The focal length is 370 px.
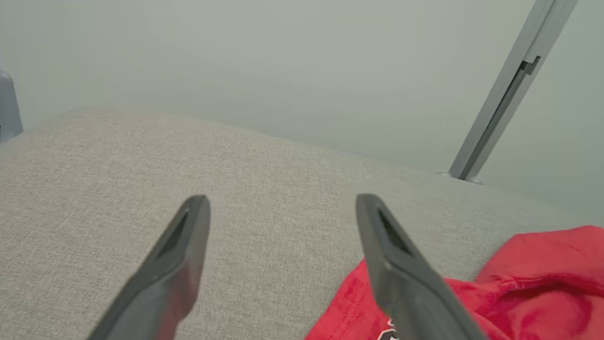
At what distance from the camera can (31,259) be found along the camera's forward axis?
0.238m

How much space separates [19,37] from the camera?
0.711m

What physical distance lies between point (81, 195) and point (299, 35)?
1.635 feet

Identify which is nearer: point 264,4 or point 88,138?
point 88,138

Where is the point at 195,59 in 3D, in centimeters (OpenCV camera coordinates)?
(-20.6, -21.5, 71.3)

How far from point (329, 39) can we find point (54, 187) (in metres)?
0.523

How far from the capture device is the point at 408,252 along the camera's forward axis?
0.084m

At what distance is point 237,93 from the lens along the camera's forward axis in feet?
2.437

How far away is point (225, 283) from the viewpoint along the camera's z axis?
252 mm

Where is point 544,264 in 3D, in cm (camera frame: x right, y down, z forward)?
(20.2, 7.9, 30.7)

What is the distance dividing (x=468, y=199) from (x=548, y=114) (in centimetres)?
43.3

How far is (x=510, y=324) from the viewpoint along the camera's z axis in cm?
24.1

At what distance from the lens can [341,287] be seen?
0.263m

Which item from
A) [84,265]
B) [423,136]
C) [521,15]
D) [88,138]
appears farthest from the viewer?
[423,136]

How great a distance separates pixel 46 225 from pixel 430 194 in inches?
14.78

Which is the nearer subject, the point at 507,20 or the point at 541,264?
the point at 541,264

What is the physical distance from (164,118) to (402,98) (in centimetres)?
45.4

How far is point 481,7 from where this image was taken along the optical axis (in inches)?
25.22

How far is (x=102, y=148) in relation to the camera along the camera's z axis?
0.374 meters

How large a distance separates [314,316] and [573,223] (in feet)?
1.273

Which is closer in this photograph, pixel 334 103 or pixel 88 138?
pixel 88 138

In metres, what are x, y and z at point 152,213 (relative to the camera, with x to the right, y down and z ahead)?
(-0.121, 0.036, 0.296)

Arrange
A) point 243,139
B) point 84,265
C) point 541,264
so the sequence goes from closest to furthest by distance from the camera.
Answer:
point 84,265
point 541,264
point 243,139
